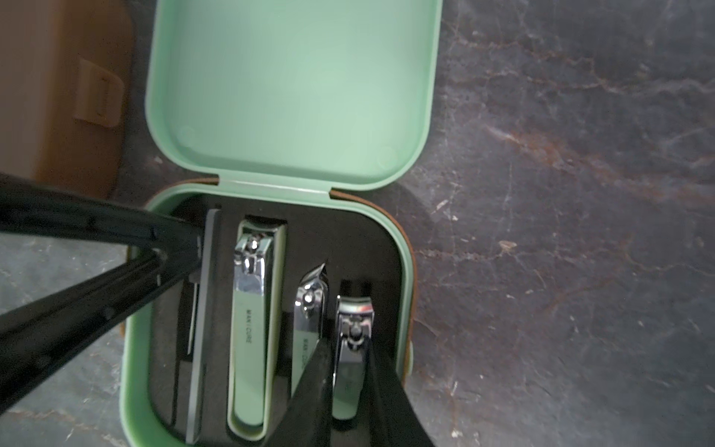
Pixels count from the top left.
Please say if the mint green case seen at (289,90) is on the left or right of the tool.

left

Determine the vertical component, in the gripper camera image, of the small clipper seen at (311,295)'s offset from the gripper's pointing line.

up: 2cm

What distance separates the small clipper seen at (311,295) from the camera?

10cm

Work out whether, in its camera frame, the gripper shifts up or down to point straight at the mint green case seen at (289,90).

up

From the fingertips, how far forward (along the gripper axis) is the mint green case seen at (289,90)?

6cm

